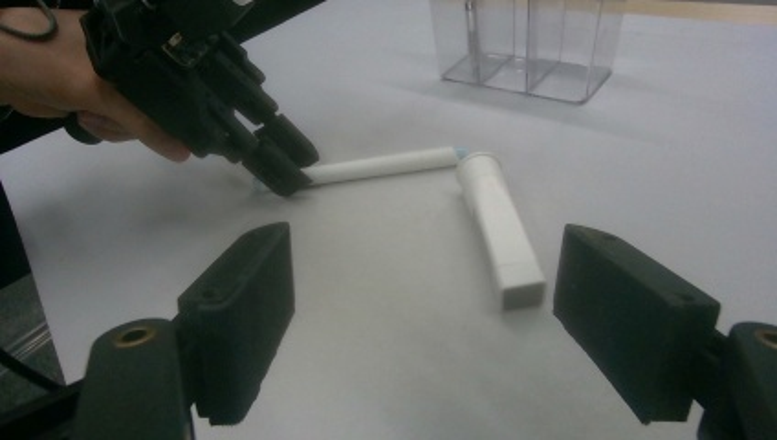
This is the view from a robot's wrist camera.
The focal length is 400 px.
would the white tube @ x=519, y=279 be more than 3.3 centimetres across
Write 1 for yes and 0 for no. 0
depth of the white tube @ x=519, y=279 The depth of the white tube @ x=519, y=279 is 16.7 centimetres.
